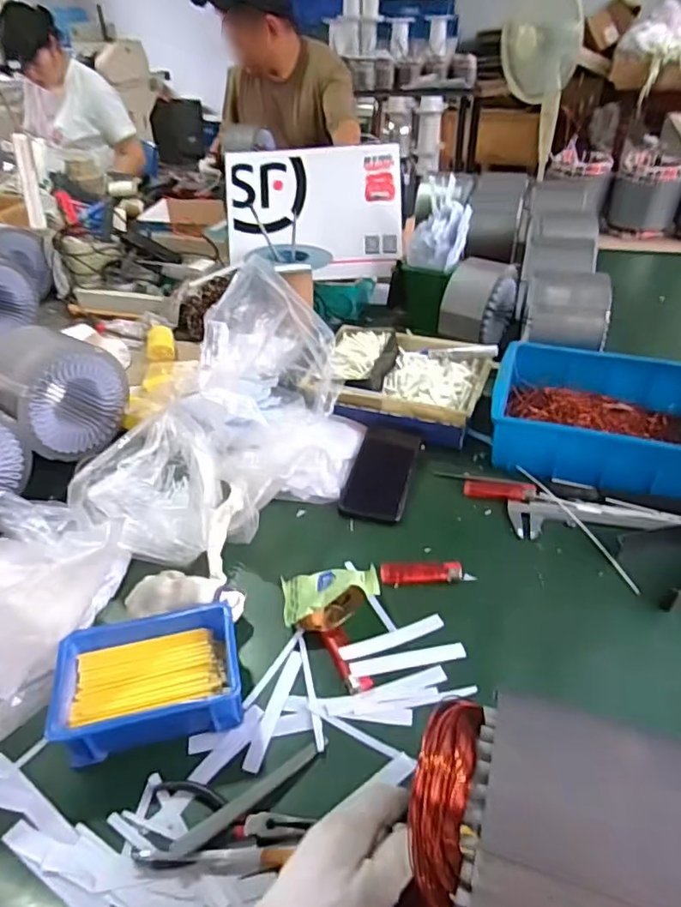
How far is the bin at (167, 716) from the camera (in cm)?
48.3
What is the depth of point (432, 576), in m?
0.591
